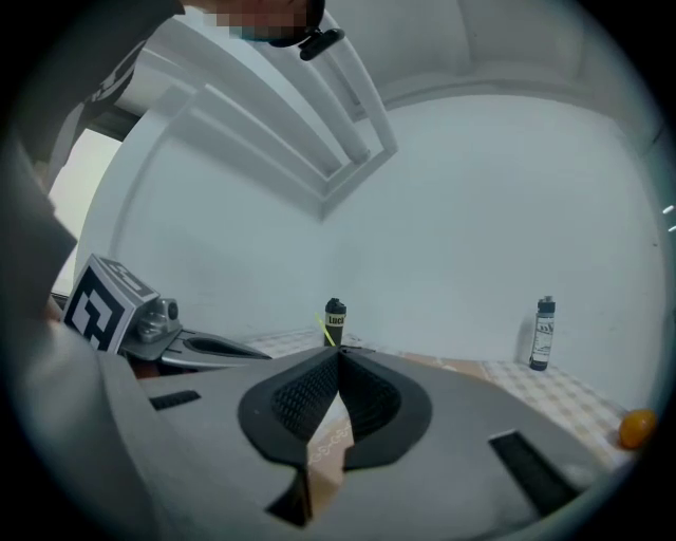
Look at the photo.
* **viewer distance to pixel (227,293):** 55.7 cm
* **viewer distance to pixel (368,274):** 80.4 cm
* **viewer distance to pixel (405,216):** 75.3 cm
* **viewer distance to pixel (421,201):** 71.7 cm
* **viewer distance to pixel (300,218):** 90.0 cm
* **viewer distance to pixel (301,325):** 87.1 cm
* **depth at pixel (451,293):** 58.5 cm
